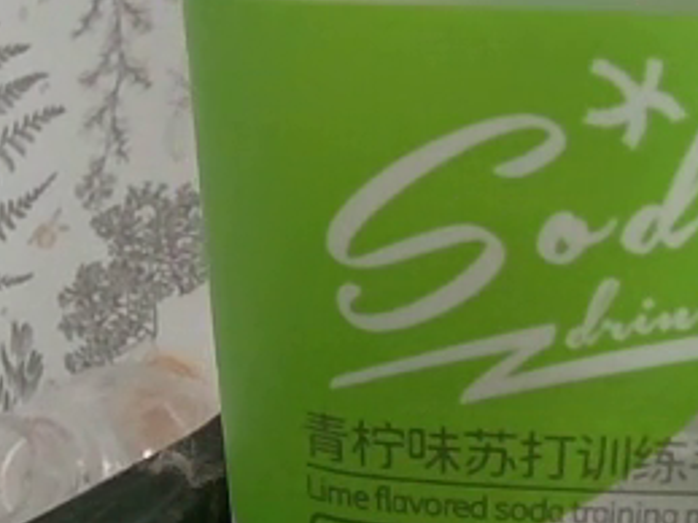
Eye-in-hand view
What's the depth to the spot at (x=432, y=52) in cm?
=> ~6.5 centimetres
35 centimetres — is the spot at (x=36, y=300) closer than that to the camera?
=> no
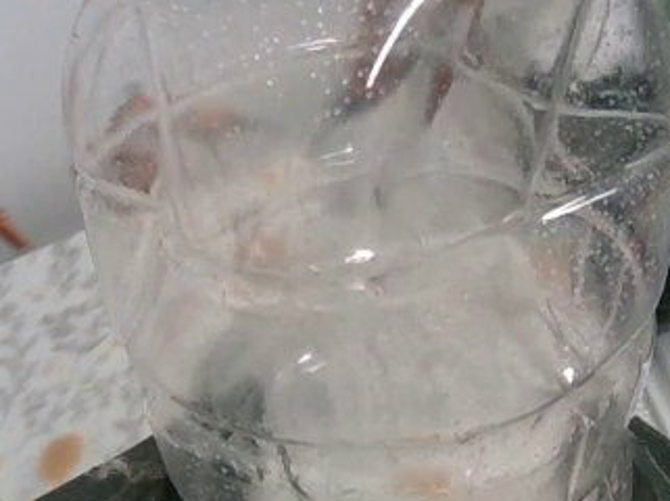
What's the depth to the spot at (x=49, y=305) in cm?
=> ~77.6 centimetres
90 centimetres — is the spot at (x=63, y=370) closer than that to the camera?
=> yes
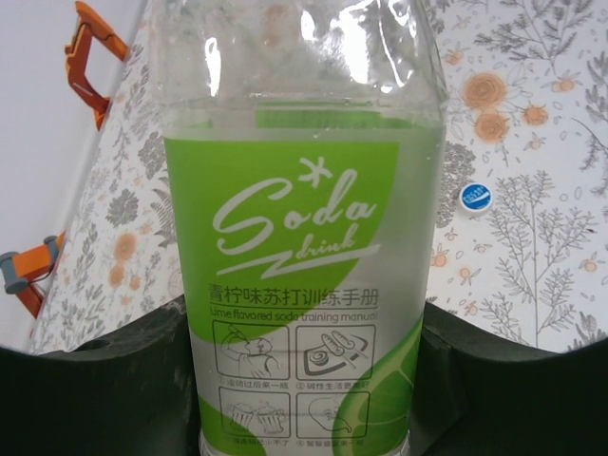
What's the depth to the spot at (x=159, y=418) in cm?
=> ~7.3 centimetres
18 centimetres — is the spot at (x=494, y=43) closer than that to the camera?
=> no
